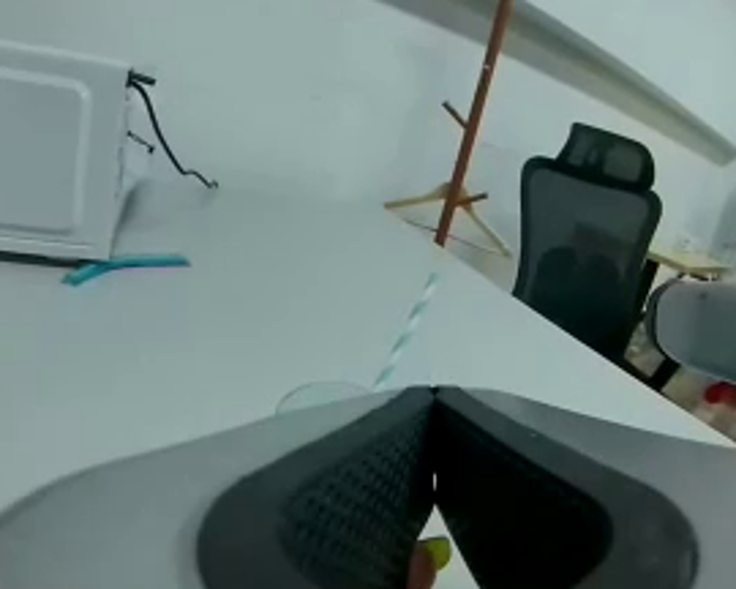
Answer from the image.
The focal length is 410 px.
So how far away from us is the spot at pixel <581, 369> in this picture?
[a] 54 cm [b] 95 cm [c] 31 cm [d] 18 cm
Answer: a
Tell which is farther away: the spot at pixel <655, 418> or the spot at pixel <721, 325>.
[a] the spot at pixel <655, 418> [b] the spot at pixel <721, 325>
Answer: a
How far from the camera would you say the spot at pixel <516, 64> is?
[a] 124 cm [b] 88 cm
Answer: a
